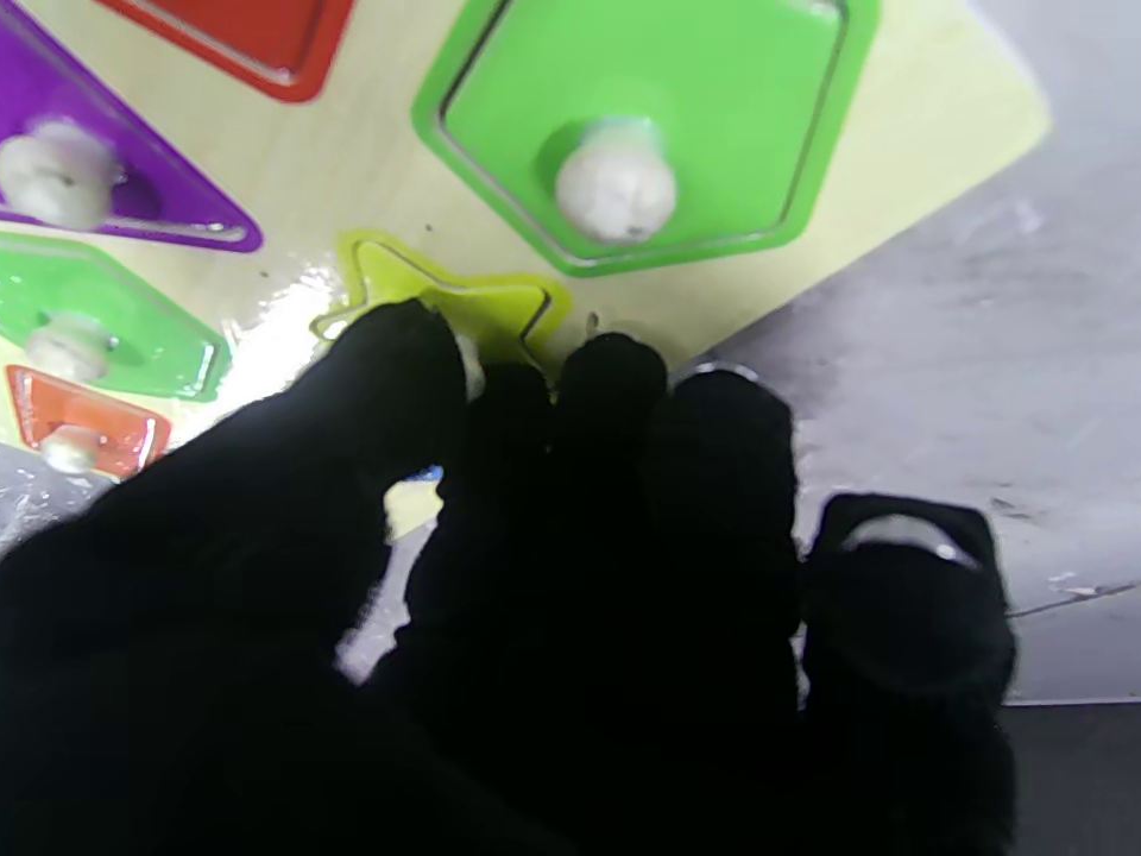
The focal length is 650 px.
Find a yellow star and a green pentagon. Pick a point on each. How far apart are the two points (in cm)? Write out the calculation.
Yellow star: at (492, 308), depth: about 10.7 cm
Green pentagon: at (723, 107), depth: about 7.2 cm
Difference in the image plane: about 3.2 cm
Depth difference = 10.7 - 7.2 = 3.5 cm
Total distance = sqrt(difference in the image plane^2 + depth difference^2) = sqrt(3.2^2 + 3.5^2) = 4.7 cm
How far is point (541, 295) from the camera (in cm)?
10.3
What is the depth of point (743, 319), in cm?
10.2
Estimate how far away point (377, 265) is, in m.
0.103
